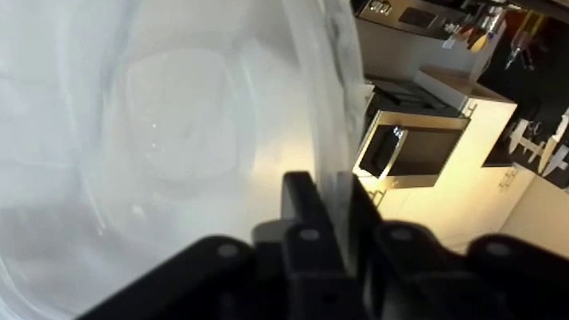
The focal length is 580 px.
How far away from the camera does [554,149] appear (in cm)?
277.3

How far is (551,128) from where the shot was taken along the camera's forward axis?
9.111 feet

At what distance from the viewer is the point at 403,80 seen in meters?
3.107

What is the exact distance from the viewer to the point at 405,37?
2916 millimetres

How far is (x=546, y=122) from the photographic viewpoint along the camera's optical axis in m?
2.806

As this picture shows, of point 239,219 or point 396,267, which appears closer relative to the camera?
point 396,267

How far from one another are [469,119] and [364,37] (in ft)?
2.507

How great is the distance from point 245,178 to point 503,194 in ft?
13.221

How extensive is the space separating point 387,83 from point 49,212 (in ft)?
9.181

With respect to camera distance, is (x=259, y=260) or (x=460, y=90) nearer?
(x=259, y=260)

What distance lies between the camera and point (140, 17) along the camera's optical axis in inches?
8.74

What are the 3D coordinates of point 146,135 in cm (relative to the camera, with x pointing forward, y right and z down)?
(23.8, -5.7, -1.0)

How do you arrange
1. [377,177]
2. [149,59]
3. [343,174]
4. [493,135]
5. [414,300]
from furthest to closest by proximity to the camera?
[493,135] > [377,177] > [149,59] > [343,174] > [414,300]

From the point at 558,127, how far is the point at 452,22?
0.670 metres

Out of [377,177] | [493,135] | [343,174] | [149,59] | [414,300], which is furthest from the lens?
[493,135]

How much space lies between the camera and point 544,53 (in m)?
2.724

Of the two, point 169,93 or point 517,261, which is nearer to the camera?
point 517,261

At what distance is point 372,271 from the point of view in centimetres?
13.2

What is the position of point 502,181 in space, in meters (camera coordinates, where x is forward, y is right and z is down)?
(3.819, 1.347, 0.132)

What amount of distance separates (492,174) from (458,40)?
41.12 inches

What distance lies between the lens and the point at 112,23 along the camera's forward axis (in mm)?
223

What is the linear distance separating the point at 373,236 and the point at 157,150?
13.1 cm

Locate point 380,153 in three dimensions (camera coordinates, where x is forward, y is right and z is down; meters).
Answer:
(2.797, 0.443, -0.032)
